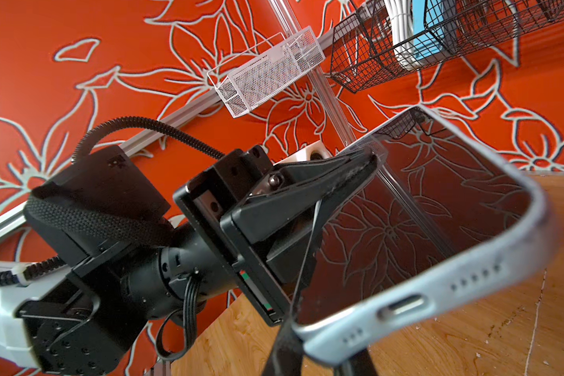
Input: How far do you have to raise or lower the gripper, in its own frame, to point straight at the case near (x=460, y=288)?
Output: I'd say 40 mm up.
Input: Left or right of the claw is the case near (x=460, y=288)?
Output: Right, I think.
